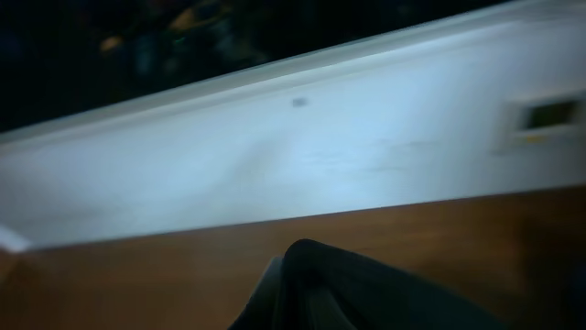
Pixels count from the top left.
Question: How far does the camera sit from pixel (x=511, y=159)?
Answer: 589 mm

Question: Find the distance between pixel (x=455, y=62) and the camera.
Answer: 460 mm

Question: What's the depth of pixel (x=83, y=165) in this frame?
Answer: 673 mm

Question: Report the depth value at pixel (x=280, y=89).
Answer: 507 mm

